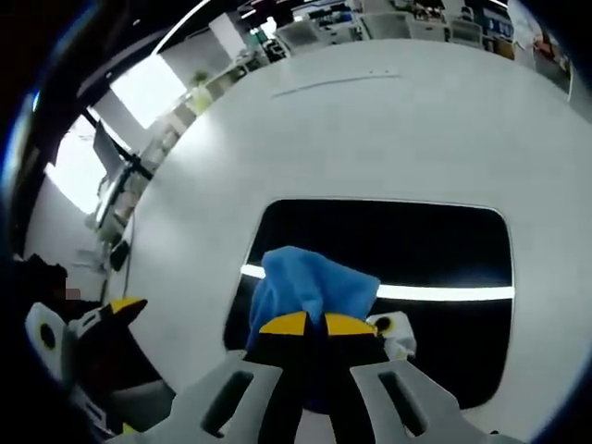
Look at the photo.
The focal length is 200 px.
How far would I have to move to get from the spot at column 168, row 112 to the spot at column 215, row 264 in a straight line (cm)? 503.9
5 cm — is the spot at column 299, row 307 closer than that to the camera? no
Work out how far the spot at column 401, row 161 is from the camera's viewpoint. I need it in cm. 17.3
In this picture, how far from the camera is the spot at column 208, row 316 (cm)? 16.7
